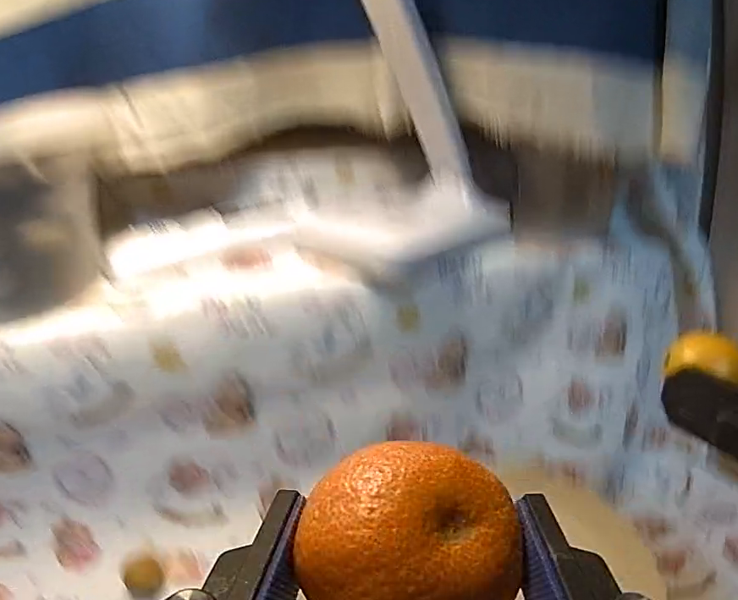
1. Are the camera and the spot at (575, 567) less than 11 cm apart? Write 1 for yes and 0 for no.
1
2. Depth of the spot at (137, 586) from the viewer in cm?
22.9
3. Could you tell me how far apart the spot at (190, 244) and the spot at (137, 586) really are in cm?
19.6
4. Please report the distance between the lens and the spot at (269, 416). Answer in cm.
28.1
